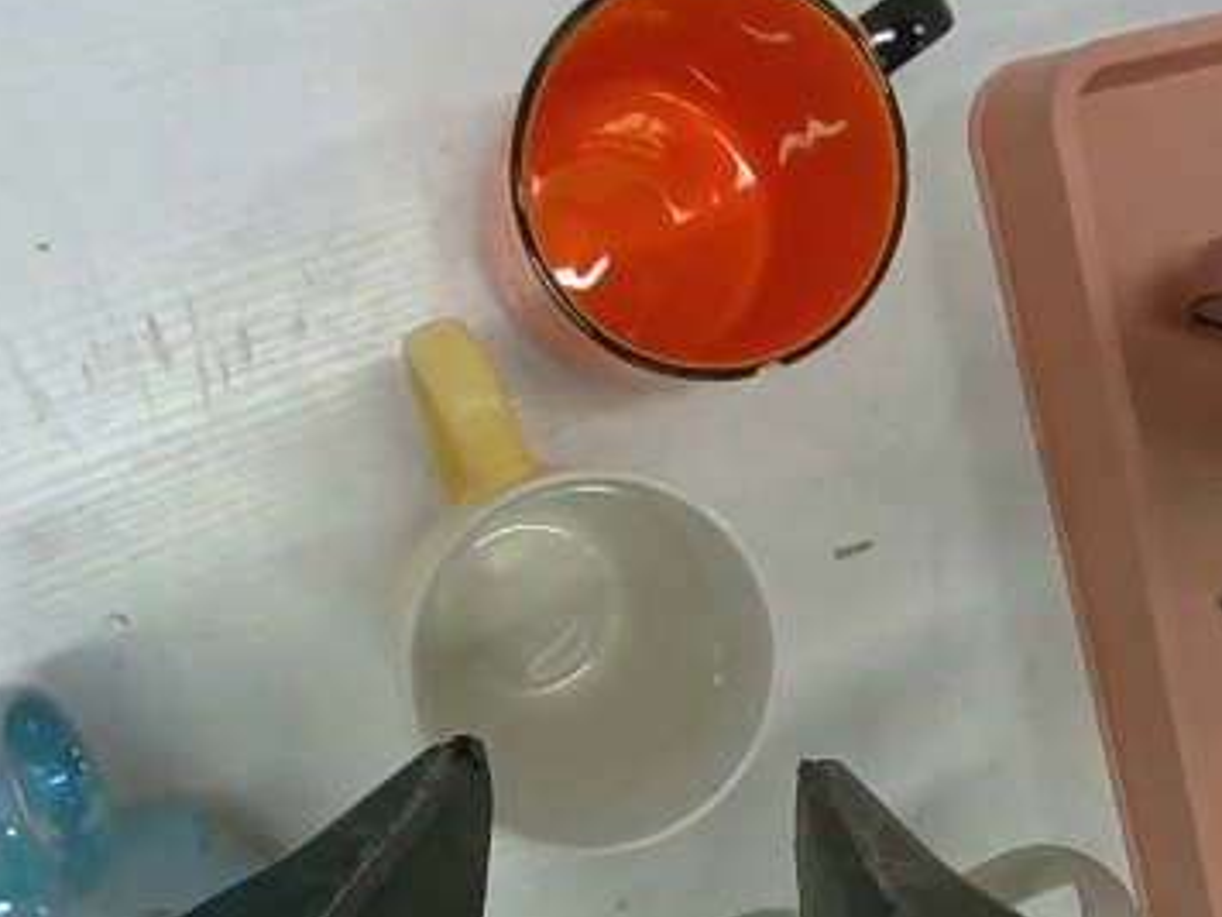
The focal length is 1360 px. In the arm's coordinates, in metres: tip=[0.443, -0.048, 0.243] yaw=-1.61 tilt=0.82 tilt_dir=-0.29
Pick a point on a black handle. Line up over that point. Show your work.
Black handle: at (911, 15)
Spot straight below the gripper: (461, 615)
Error right in the image ≈ 0.096 m
Error up in the image ≈ 0.143 m
Image right, in the arm's axes = (cos(yaw), sin(yaw)) = (cos(-1.61), sin(-1.61)) = (-0.039, -0.999)
Image up, in the arm's axes = (-sin(yaw), cos(yaw)) = (0.999, -0.039)
Move = error right × image right + error up × image up = 0.096 × (-0.039, -0.999) + 0.143 × (0.999, -0.039) = (0.139, -0.101) m
Target = tip + move = (0.443, -0.048) + (0.139, -0.101) = (0.582, -0.149) m
Length of the move = √(0.139² + (-0.101)²) = 0.172 m
Lined up already (within 0.02 m)? 0.172 ≥ 0.02, so no
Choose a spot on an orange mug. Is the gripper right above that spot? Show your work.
Orange mug: at (698, 204)
Spot straight below the gripper: (461, 615)
Error right in the image ≈ 0.064 m
Error up in the image ≈ 0.113 m
Image right, in the arm's axes = (cos(yaw), sin(yaw)) = (cos(-1.61), sin(-1.61)) = (-0.039, -0.999)
Image up, in the arm's axes = (-sin(yaw), cos(yaw)) = (0.999, -0.039)
Move = error right × image right + error up × image up = 0.064 × (-0.039, -0.999) + 0.113 × (0.999, -0.039) = (0.110, -0.068) m
Target = tip + move = (0.443, -0.048) + (0.110, -0.068) = (0.553, -0.116) m
Length of the move = √(0.110² + (-0.068)²) = 0.129 m
Lined up (within 0.02 m)? 0.129 ≥ 0.02, so no
